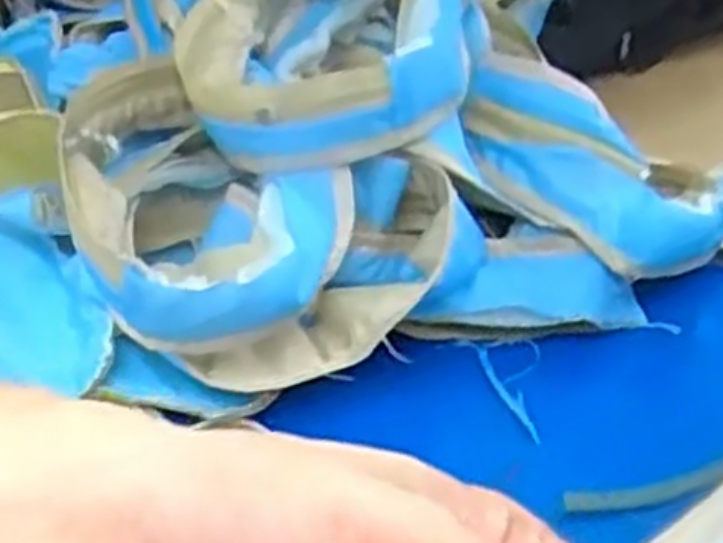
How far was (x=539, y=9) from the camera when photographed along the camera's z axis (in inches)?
35.00

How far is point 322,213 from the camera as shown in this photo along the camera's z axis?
1.833 feet

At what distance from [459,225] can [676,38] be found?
0.434m

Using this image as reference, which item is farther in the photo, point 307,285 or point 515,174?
point 515,174

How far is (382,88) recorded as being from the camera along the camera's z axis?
0.600m

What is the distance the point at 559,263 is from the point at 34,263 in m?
0.310

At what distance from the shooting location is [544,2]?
0.891 m

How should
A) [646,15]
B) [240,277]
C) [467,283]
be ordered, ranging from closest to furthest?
[240,277] → [467,283] → [646,15]

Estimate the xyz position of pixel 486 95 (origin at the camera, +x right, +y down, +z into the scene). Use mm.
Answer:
(77, -109, 670)

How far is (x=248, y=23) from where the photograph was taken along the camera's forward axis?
0.720 meters

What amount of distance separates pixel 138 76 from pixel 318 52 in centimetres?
12.3

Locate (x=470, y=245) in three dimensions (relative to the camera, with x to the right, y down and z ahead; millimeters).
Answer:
(62, -15, 622)

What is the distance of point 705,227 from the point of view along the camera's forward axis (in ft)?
2.058

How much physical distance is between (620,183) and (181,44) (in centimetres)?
27.8

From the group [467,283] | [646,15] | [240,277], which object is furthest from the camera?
[646,15]

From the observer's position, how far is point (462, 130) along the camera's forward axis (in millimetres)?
648

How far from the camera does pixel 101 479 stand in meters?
0.237

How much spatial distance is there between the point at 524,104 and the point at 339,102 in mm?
134

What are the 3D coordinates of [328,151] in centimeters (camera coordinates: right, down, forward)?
(-1.9, -6.8, 59.9)

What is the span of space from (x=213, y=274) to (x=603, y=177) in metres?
0.262

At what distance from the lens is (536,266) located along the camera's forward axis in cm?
63.7

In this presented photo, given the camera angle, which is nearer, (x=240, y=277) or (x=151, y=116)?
(x=240, y=277)
